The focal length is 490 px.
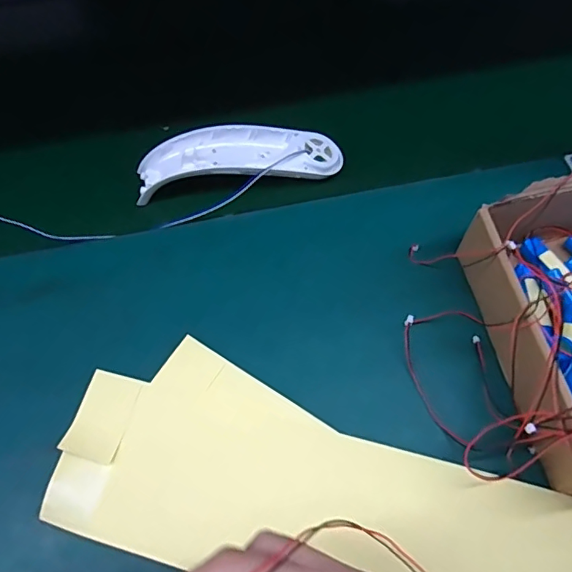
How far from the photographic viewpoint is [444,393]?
0.387m

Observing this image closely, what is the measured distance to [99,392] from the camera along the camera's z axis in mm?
374

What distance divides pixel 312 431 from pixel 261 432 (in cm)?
3.8

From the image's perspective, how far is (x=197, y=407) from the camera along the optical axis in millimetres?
374

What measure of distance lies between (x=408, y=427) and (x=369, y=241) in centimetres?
16.0

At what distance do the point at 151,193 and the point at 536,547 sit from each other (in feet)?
1.351

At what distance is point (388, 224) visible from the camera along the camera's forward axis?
0.445 metres

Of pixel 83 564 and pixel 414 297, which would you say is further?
pixel 414 297

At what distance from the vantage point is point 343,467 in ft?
1.155

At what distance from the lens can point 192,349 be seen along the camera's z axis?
0.392 meters

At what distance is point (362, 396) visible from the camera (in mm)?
406

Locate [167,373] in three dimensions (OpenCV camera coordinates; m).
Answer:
(-0.094, 0.068, 0.385)

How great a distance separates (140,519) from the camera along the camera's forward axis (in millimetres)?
347

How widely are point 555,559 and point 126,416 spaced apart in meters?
0.309

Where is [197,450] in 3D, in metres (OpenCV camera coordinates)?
(-0.066, 0.121, 0.365)

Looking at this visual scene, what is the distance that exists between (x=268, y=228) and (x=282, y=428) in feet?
0.589

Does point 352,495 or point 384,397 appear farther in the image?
point 384,397

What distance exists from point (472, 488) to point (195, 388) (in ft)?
0.679

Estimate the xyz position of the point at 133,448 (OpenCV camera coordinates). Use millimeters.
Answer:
(-112, 119, 361)

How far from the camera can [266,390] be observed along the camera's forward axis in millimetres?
377

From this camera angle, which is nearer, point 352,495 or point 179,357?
point 352,495
